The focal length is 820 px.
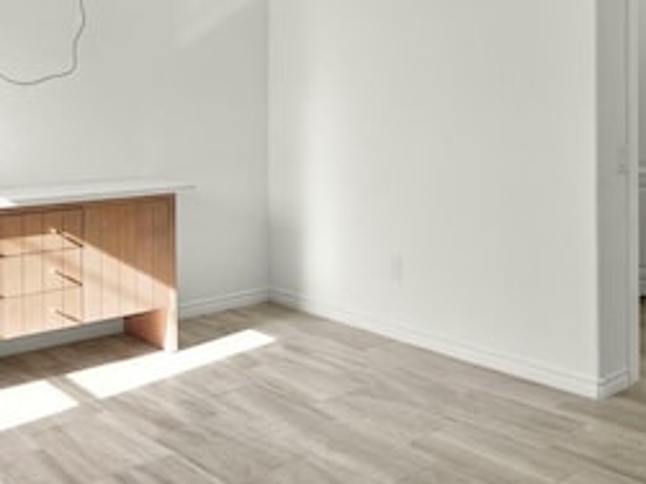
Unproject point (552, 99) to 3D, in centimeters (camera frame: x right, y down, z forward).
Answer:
(103, -64, 351)

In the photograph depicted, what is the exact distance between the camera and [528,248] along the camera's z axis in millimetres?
3731

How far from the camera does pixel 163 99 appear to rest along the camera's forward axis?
5.23 meters

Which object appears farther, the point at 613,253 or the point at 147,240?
the point at 147,240

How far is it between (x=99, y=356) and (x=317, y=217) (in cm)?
145

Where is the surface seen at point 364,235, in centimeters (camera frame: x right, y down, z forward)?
(26, -4, 482)

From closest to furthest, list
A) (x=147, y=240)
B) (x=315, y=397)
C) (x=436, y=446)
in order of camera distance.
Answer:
(x=436, y=446) < (x=315, y=397) < (x=147, y=240)

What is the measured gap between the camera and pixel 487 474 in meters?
2.90

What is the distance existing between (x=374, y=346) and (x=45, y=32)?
2.51 metres

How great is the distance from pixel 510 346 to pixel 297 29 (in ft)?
8.37

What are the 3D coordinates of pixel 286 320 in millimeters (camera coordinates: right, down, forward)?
(-188, 466, 5196)

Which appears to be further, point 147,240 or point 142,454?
point 147,240

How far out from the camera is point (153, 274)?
4583 millimetres

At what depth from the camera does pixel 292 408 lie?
12.2ft

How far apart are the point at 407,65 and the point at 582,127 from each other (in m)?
1.25

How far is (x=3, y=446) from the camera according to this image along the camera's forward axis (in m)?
3.56

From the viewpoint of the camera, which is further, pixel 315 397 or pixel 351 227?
pixel 351 227

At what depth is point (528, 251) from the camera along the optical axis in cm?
373

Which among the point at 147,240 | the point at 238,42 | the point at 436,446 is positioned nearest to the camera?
the point at 436,446

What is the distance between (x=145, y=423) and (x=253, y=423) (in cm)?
46

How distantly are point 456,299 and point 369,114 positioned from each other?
1226 millimetres

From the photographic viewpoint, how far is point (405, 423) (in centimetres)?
342

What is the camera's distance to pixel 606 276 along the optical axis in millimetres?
3439
